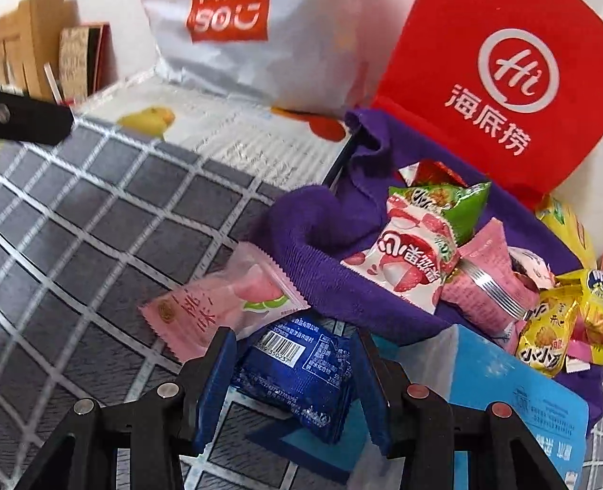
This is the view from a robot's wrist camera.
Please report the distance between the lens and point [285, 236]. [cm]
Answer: 14.4 cm
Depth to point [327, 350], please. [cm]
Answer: 12.9 cm
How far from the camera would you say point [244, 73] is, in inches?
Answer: 9.8 in
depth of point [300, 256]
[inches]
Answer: 5.4 in
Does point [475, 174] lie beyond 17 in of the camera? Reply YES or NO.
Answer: NO
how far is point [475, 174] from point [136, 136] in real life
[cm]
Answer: 31.1 cm
